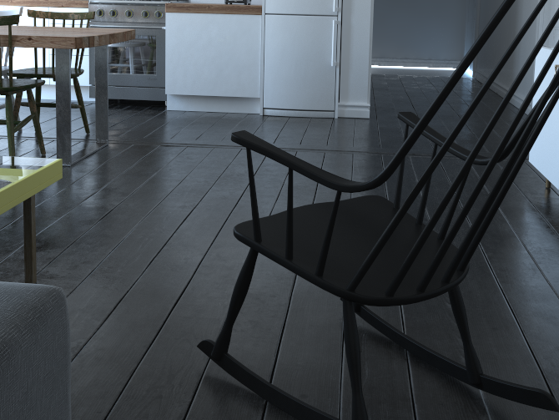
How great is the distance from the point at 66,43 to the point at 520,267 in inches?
96.8

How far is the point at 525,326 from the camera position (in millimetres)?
2244

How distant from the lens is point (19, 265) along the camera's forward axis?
263 centimetres

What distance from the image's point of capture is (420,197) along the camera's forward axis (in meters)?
3.60

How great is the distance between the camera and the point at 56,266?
2.63 meters

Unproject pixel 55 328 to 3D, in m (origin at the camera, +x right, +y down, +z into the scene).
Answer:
(-0.34, 0.18, 1.18)

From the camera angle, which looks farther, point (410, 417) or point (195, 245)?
point (195, 245)

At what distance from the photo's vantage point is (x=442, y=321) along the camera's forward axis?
227 cm

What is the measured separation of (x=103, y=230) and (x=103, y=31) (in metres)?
1.87

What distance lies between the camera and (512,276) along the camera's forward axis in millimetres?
2623

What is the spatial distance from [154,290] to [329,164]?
2.00m

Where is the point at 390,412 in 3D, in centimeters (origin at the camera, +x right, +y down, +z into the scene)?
(26, 46, 179)

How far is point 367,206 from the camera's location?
2031mm

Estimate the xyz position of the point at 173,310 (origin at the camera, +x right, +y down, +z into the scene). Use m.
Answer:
(-0.32, 0.30, 2.31)

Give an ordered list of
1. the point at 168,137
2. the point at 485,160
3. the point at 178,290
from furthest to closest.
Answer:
the point at 168,137 → the point at 178,290 → the point at 485,160

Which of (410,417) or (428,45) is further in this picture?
(428,45)

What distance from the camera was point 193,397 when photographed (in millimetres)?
1856

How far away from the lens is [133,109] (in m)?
6.02

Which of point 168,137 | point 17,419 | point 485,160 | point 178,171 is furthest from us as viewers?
point 168,137

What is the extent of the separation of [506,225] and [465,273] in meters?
1.54

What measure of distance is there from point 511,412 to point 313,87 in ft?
13.8

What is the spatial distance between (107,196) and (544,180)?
2293 millimetres
